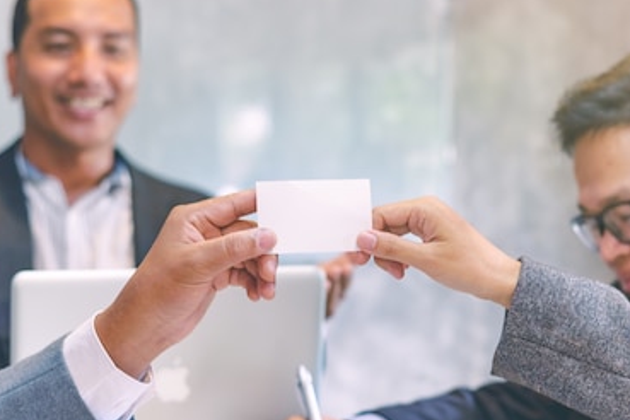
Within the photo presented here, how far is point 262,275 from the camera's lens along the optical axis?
145 centimetres

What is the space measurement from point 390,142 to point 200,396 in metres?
2.12

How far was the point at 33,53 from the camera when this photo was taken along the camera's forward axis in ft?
9.60

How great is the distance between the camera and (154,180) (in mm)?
2879

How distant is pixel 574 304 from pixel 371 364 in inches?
99.2

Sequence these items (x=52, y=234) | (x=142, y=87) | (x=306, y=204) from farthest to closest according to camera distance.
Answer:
(x=142, y=87), (x=52, y=234), (x=306, y=204)

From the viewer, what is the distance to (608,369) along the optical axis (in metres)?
1.39

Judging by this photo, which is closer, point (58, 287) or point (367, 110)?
point (58, 287)

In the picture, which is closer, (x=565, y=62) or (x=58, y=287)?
(x=58, y=287)

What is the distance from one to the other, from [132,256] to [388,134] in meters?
1.28

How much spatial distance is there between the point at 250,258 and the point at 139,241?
1421 millimetres

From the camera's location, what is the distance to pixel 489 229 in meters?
3.95

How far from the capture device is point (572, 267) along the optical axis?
4064mm

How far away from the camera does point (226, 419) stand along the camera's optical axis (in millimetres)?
1849

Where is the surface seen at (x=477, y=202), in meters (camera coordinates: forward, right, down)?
(3.95, 0.51, -0.02)

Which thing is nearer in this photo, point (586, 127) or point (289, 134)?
point (586, 127)

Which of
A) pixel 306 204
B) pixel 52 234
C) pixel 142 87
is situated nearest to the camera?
pixel 306 204

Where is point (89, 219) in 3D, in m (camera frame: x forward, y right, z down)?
(2.85, -0.50, 0.02)

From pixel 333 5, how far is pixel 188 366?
216 centimetres

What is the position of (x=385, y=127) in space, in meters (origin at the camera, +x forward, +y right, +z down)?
(3.85, 0.21, -0.25)

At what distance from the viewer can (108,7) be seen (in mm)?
2928

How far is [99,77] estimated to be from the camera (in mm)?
2880

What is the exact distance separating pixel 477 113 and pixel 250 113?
0.74m
